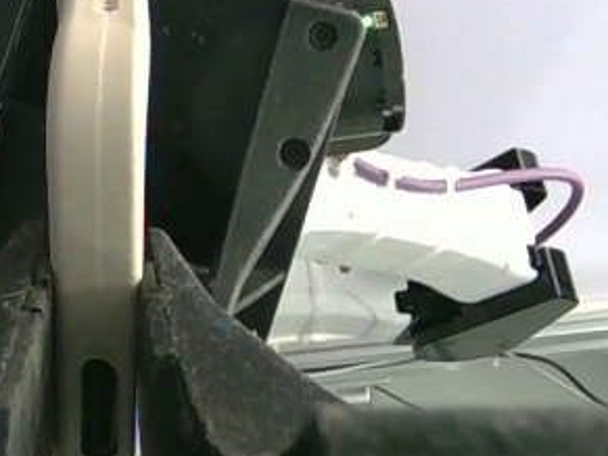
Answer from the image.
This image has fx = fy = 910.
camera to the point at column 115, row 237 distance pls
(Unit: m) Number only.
0.107

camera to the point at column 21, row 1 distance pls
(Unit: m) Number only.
0.224

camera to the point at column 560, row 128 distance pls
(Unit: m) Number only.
0.864

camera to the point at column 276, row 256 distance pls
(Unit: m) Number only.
0.250

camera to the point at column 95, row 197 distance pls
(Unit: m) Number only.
0.105

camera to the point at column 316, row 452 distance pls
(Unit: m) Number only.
0.038

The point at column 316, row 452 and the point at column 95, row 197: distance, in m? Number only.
0.072

